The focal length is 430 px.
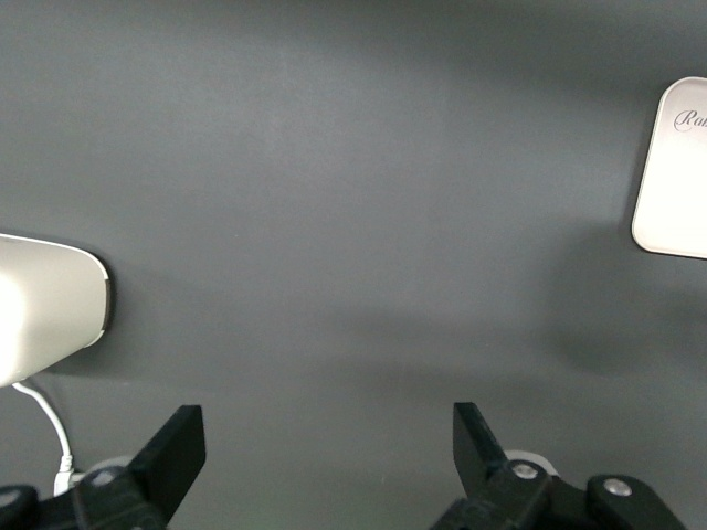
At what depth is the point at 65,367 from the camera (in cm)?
58.6

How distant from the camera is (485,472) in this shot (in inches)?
4.50

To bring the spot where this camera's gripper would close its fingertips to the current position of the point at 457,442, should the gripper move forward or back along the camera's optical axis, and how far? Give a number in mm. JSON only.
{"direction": "back", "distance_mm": 22}

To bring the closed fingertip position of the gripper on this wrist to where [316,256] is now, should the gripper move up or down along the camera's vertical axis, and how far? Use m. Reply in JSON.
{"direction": "up", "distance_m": 0.079}

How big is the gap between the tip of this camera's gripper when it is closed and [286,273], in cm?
41.7

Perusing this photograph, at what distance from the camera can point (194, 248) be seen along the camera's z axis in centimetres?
56.2

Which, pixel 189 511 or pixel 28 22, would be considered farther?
pixel 189 511

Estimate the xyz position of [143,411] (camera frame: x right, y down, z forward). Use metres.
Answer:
(-0.302, 0.200, 0.599)

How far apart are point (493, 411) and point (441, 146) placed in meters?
0.37

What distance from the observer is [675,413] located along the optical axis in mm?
611

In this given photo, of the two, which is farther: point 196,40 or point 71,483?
point 71,483

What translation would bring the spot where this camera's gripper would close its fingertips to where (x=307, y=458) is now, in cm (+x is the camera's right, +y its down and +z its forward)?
(-6.1, 21.1, 45.1)

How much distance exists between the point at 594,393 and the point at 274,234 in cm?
50.0

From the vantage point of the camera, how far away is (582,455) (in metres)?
0.62

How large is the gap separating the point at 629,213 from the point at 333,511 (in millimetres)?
590

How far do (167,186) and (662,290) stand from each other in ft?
2.22

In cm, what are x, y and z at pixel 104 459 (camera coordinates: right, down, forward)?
(-36.3, 27.4, 61.0)

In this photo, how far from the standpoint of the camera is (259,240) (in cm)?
56.1

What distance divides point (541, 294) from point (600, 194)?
0.492 feet

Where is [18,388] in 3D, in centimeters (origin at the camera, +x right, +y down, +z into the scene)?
(-46.6, 16.3, 58.4)

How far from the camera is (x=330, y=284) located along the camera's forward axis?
573 millimetres

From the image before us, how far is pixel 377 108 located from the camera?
1.758 ft

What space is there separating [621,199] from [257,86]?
49.1 centimetres

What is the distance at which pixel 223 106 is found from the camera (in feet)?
1.75

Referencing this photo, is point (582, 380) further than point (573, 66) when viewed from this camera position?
Yes
